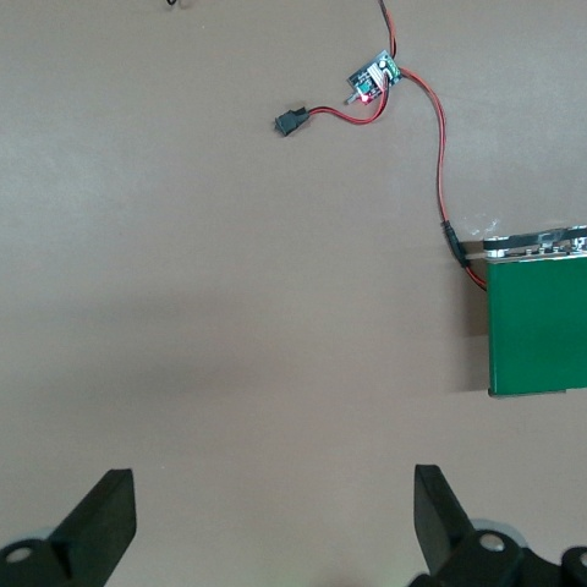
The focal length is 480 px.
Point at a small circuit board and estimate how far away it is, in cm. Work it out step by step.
Pixel: (380, 73)
Opposite edges: (346, 100), (394, 63)
Apparent size = √((394 − 346)² + (100 − 63)²) = 61 px
Actual size ≈ 6.4 cm
Distance = focal length × actual size ÷ apparent size = 480 × 6.4 ÷ 61 = 50.4 cm
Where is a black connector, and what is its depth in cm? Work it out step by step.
Pixel: (291, 119)
Opposite edges: (278, 129), (306, 109)
Apparent size = √((306 − 278)² + (129 − 109)²) = 34 px
Actual size ≈ 3.8 cm
Distance = focal length × actual size ÷ apparent size = 480 × 3.8 ÷ 34 = 53.6 cm
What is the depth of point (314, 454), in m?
0.619
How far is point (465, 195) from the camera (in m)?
0.549
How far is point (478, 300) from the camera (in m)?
0.573
